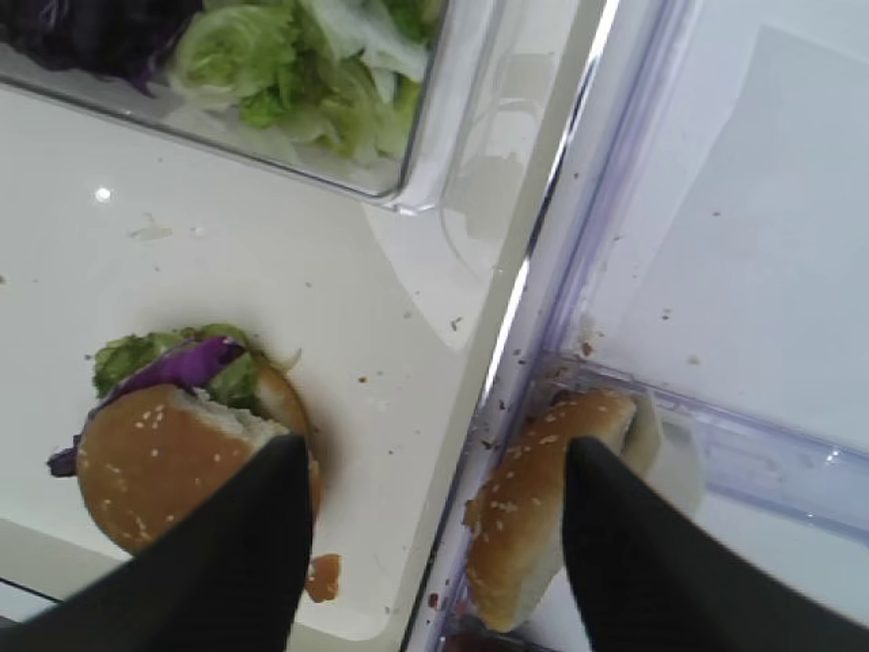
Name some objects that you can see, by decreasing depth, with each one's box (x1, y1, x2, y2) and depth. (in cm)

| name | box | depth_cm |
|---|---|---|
| clear plastic bin | [440, 356, 869, 652] | 25.4 |
| green lettuce | [94, 323, 259, 413] | 25.2 |
| clear plastic container | [0, 0, 511, 213] | 24.4 |
| purple cabbage | [48, 337, 246, 478] | 24.1 |
| sesame burger bun | [76, 363, 307, 554] | 22.4 |
| green lettuce | [239, 87, 291, 129] | 22.1 |
| green lettuce | [277, 105, 342, 149] | 21.5 |
| purple cabbage | [0, 0, 202, 94] | 21.5 |
| green lettuce | [319, 60, 421, 164] | 21.3 |
| green lettuce | [170, 4, 299, 109] | 21.3 |
| green lettuce | [299, 0, 428, 83] | 20.5 |
| sesame burger bun | [464, 390, 635, 632] | 19.3 |

